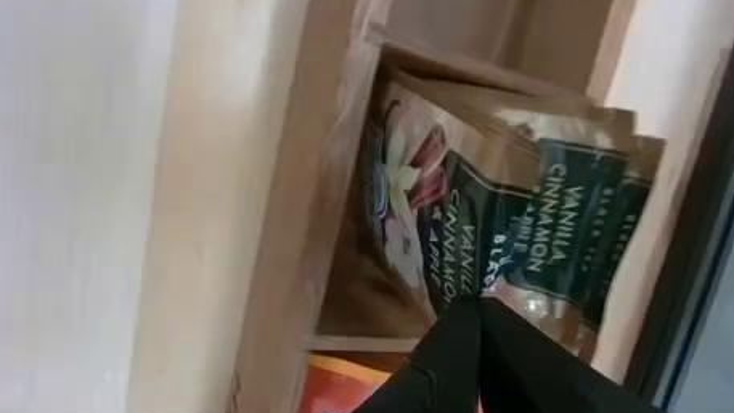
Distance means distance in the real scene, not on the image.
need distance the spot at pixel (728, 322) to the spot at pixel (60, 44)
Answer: 2.103 m
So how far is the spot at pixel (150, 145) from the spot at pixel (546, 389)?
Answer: 0.130 m
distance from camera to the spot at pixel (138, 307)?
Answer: 0.165 m
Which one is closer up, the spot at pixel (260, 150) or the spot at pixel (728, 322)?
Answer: the spot at pixel (260, 150)
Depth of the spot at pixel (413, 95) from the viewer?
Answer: 0.133 m
